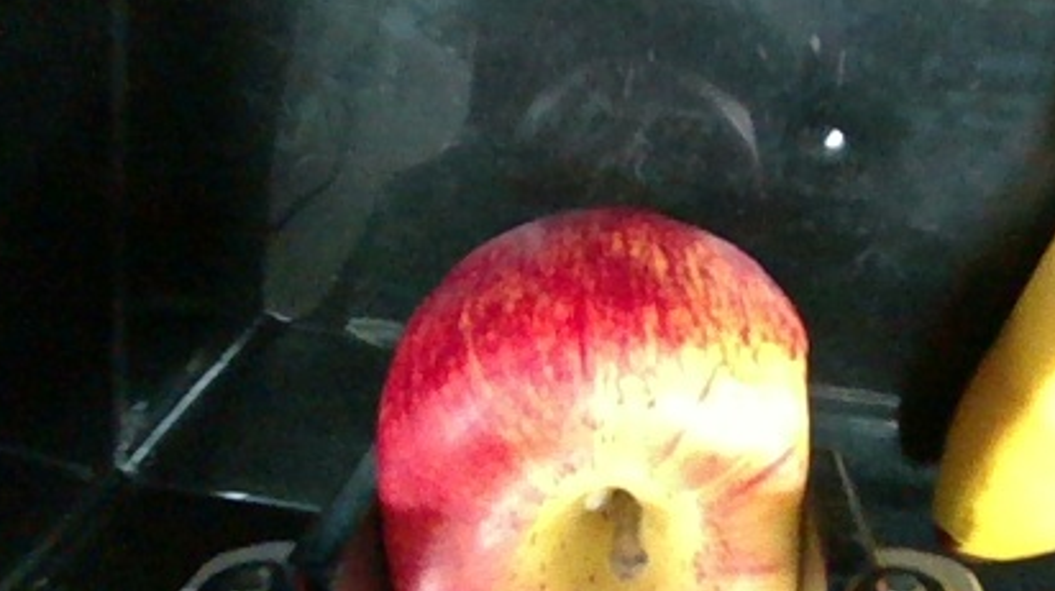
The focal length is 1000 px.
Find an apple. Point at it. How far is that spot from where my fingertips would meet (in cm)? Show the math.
Where the fingertips would meet: pixel (601, 529), depth ≈ 16.4 cm
Apple: pixel (597, 449), depth ≈ 13.1 cm
Ahead = object depth − fingertip depth = 13.1 − 16.4 = -3.3 cm
Right of the fingertips ≈ 0.2 cm
Down from the fingertips ≈ -2.3 cm
Distance = √(ahead² + right² + down²) = √((-3.3)² + 0.2² + (-2.3)²) = 4.0 cm
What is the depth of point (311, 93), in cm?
20.9
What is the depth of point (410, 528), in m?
0.137
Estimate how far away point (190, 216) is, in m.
0.218
